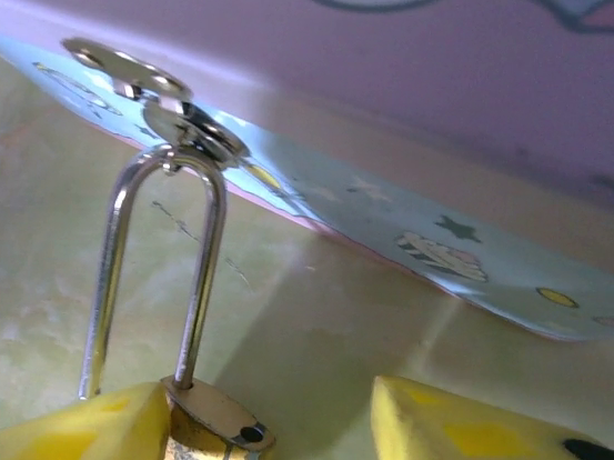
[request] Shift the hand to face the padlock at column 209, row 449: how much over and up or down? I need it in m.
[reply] left 0.013 m / down 0.008 m
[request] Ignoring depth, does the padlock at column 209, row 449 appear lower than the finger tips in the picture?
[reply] yes
